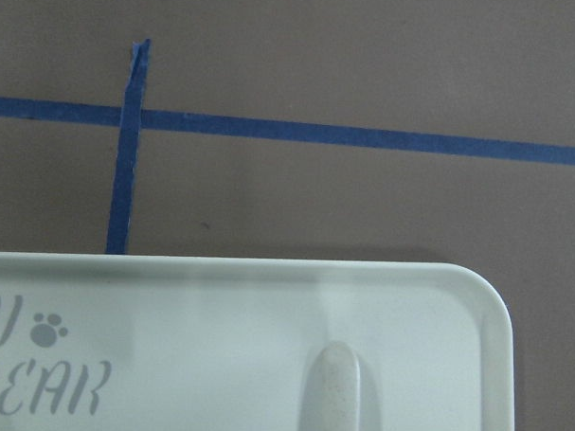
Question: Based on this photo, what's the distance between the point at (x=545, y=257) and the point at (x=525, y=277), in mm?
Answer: I'd say 15mm.

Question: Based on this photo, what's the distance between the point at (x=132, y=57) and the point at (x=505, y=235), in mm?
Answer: I'd say 206mm.

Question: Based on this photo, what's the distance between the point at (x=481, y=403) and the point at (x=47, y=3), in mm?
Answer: I'd say 286mm.

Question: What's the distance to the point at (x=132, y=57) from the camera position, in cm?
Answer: It's roughly 21.7cm from the lens.

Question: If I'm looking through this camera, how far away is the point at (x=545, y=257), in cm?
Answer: Approximately 22.3cm.

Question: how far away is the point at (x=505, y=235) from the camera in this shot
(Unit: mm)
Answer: Around 222mm.

